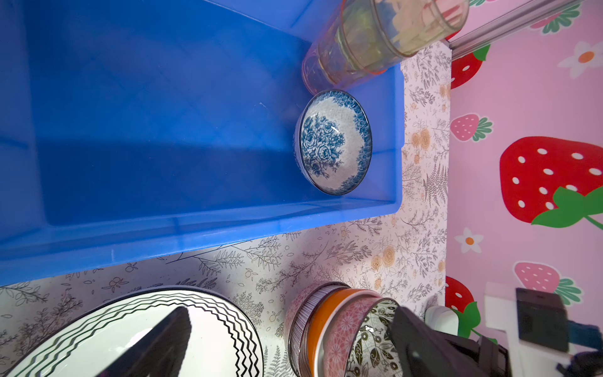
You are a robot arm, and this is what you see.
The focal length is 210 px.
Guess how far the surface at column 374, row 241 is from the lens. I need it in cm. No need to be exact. 40cm
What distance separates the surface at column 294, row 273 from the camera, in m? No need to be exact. 0.31m
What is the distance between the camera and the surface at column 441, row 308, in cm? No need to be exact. 50cm
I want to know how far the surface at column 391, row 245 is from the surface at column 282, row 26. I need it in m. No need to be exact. 0.40m
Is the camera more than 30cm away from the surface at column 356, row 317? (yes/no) No
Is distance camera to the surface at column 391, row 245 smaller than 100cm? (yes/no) Yes
